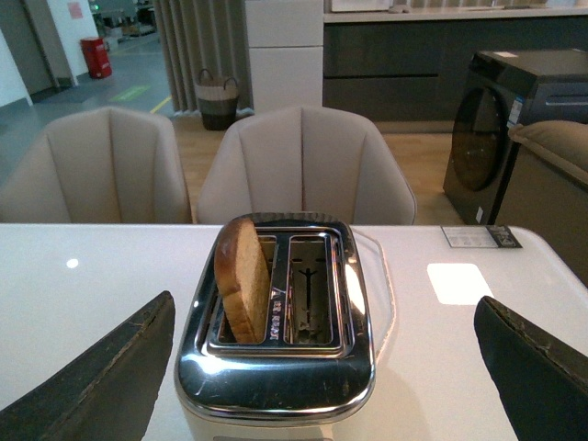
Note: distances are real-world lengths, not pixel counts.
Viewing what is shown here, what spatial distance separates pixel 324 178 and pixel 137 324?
2.775ft

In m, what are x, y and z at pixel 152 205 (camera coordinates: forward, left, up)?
(0.937, 0.365, 0.050)

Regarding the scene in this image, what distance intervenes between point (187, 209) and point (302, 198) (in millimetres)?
286

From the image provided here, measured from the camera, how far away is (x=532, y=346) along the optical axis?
78 millimetres

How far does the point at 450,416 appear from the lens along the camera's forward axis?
1.386ft

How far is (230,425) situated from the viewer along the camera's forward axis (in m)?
0.244

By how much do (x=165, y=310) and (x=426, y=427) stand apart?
0.425m

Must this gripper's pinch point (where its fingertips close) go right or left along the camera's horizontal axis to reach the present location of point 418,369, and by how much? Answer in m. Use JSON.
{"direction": "right", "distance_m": 0.154}

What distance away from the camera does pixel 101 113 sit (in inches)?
36.68

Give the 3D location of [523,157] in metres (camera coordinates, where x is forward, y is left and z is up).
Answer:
(1.540, -0.973, 0.285)

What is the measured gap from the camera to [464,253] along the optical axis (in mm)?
677

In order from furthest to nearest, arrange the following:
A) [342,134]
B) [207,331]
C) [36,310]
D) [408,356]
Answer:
[342,134], [36,310], [408,356], [207,331]

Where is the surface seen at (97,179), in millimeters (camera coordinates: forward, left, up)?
(955, 516, 118)

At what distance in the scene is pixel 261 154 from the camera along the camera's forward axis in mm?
885

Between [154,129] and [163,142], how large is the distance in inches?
1.79

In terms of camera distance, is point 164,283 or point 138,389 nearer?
point 138,389

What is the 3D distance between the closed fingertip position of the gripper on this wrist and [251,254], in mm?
251

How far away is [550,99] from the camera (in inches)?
57.94

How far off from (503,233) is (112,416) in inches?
31.19

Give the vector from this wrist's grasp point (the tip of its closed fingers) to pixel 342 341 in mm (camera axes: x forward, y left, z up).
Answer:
(182, -29, -68)

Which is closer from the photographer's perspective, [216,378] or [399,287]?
[216,378]

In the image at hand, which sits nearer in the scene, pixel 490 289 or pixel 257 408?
pixel 257 408

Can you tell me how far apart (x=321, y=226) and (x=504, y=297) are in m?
0.371

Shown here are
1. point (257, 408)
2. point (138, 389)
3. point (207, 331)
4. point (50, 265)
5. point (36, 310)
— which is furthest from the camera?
point (50, 265)

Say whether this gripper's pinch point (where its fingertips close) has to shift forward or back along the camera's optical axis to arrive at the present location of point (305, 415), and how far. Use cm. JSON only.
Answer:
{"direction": "forward", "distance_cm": 13.7}

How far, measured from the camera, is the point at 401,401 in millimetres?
440

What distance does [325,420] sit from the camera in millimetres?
239
